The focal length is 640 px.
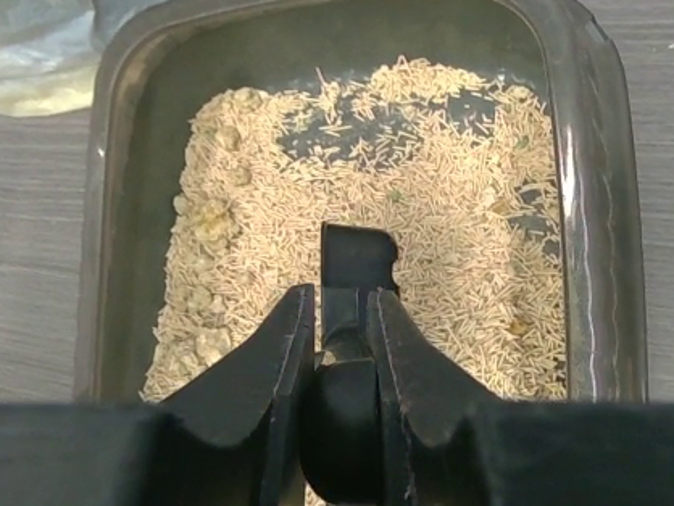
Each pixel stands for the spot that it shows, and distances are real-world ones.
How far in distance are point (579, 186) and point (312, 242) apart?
16.7cm

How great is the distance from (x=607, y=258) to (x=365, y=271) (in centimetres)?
9.7

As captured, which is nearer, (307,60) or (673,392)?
(673,392)

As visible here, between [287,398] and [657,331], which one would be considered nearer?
[287,398]

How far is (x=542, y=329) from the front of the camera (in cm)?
31.4

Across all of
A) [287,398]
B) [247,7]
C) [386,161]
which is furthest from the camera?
[386,161]

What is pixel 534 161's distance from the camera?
12.88 inches

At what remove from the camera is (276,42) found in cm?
34.3

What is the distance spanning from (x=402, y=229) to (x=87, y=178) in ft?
0.529

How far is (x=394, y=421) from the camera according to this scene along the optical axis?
0.250 feet

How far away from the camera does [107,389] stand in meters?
0.326

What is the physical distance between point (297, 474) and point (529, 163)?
0.267 meters

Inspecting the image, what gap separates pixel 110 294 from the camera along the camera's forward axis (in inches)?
13.14

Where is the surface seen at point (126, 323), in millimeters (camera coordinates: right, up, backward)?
(-115, -38, -350)

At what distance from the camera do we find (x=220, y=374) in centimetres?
9.3

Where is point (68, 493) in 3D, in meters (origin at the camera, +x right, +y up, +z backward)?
(-0.013, -0.012, -0.032)

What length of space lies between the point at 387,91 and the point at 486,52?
0.192ft

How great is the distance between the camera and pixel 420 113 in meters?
0.351

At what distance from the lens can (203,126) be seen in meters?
0.381

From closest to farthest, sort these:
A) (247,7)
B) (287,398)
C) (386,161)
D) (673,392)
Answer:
1. (287,398)
2. (247,7)
3. (673,392)
4. (386,161)

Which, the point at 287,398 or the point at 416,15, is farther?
the point at 416,15

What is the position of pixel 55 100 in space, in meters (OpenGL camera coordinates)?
(-0.192, 0.104, -0.432)

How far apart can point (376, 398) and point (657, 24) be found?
30.5 centimetres
